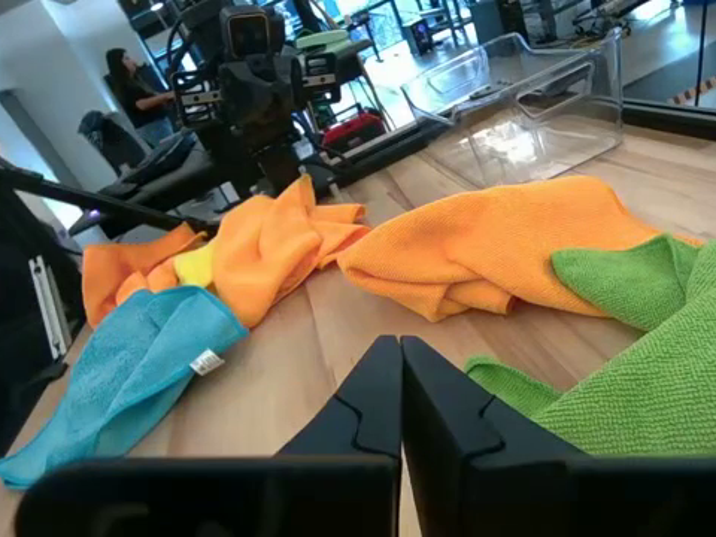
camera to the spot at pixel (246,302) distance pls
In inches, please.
19.2

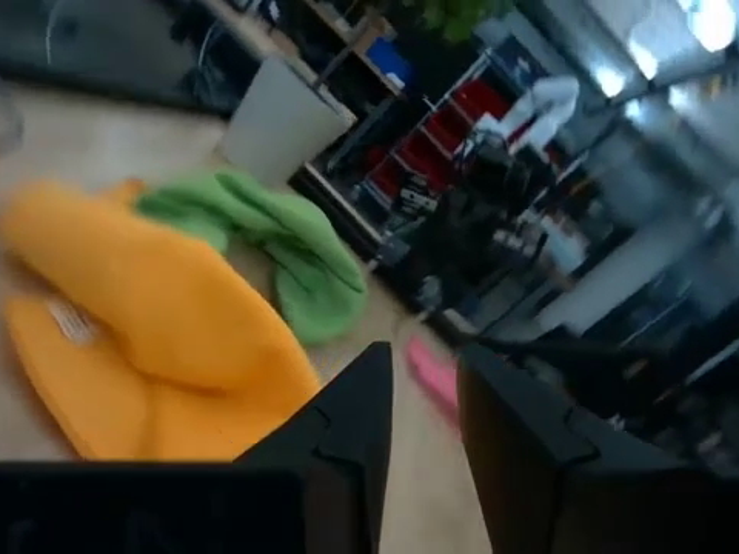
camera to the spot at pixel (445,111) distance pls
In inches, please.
166.4

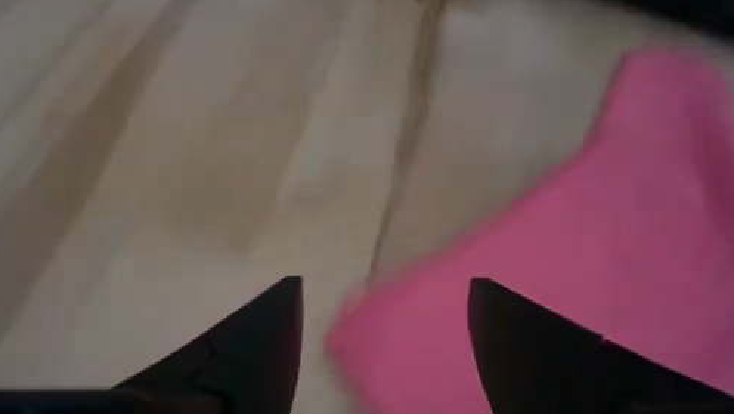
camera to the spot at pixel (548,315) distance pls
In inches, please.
3.3

